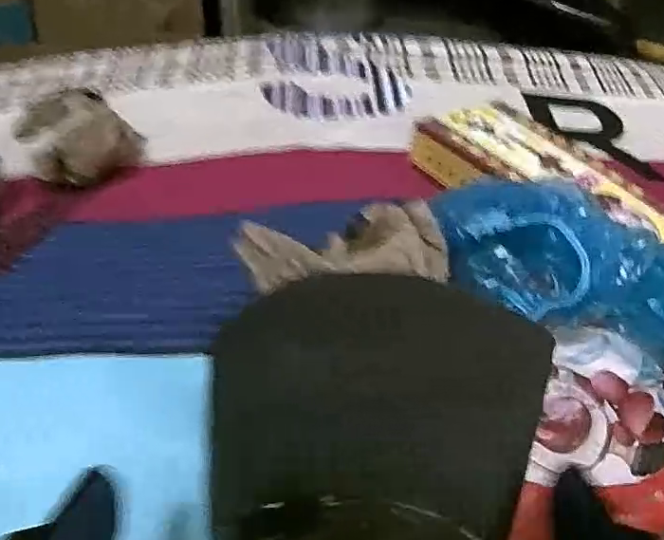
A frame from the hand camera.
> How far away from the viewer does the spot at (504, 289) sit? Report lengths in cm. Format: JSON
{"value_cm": 15.9}
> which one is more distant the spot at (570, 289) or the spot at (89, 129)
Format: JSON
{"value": "spot at (89, 129)"}
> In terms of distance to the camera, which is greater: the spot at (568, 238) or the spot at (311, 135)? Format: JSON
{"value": "spot at (311, 135)"}
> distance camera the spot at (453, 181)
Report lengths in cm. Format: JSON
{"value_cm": 24.0}
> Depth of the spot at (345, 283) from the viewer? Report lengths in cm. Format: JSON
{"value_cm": 13.6}
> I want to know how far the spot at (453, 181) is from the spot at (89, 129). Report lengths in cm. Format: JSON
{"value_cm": 15.4}
